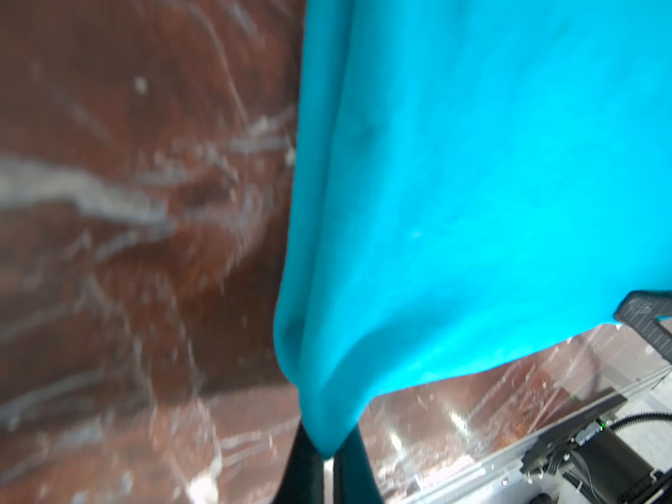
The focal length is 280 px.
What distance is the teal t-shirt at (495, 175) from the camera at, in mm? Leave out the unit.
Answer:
67
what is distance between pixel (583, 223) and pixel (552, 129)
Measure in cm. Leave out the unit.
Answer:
4.2
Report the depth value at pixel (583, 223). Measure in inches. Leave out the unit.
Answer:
3.6
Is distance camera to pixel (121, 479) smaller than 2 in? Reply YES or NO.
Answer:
NO
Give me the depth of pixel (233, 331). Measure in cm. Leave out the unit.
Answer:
8.1
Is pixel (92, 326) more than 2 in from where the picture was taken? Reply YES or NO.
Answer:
YES
